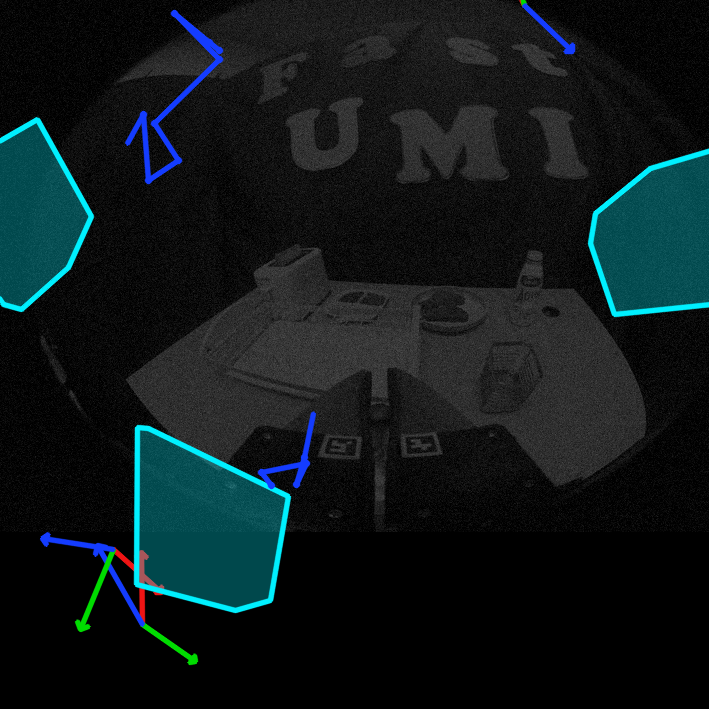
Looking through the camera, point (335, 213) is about 82 centimeters away.
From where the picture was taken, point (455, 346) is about 45 centimeters away.
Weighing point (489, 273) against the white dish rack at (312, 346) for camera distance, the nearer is the white dish rack at (312, 346).
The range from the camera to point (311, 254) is 71 centimeters.
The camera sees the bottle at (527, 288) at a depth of 42 centimeters.
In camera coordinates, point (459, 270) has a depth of 73 centimeters.
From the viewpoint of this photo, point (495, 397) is 25 centimeters away.
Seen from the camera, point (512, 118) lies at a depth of 48 centimeters.
